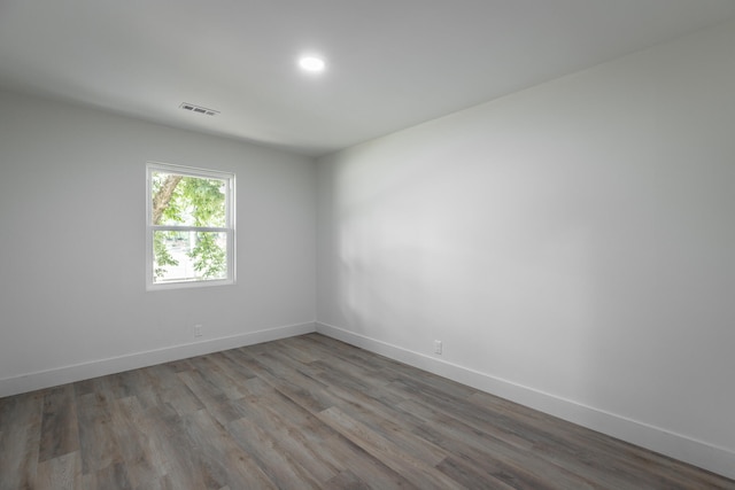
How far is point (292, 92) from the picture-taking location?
9.64ft

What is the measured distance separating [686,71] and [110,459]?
4.22 meters

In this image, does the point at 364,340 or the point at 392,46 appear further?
the point at 364,340

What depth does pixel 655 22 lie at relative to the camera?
200 cm

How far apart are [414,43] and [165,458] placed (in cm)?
301

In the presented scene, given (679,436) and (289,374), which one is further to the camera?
(289,374)

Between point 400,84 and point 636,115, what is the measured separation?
5.40 feet

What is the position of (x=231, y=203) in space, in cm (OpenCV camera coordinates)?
(-170, -52, 438)

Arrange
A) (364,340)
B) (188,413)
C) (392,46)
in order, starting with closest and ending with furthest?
(392,46) → (188,413) → (364,340)

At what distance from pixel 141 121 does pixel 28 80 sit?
93 centimetres

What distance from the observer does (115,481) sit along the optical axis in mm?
1932

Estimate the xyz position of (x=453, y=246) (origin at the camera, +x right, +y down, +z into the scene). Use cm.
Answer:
(82, 1, 336)

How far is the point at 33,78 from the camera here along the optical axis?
2709 millimetres

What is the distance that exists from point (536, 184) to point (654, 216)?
2.61 ft

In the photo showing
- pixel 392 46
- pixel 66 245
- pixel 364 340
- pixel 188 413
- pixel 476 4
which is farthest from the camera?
pixel 364 340

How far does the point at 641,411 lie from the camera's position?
2.28 m

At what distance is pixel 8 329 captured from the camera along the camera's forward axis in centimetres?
297

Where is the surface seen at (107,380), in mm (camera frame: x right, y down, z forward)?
(-2450, 1276, 3295)

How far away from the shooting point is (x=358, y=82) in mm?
2752

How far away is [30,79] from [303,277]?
3364mm

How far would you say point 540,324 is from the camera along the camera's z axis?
2.77 meters

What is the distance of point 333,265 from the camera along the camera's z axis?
4.86 m
